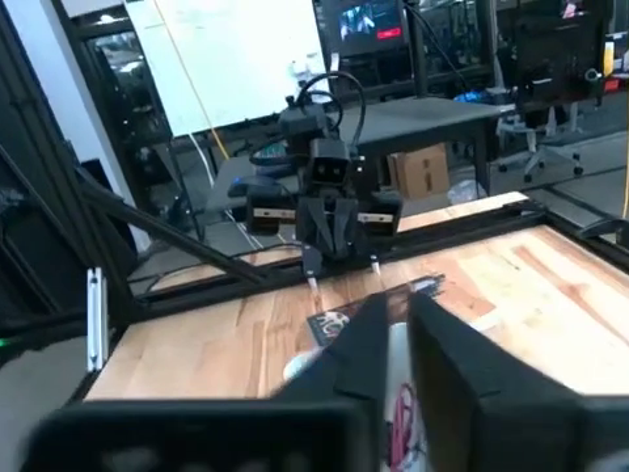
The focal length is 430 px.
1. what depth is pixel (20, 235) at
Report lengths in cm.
From where the picture was taken, pixel (20, 235) is about 251 cm away.
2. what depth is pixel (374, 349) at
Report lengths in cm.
From where the picture was taken, pixel (374, 349) is about 7 cm away.
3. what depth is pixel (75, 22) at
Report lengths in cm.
From where the picture was taken, pixel (75, 22) is about 312 cm away.
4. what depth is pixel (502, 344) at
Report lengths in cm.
From where the picture was taken, pixel (502, 344) is about 47 cm away.
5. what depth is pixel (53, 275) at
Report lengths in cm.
From where the picture was taken, pixel (53, 275) is about 266 cm away.
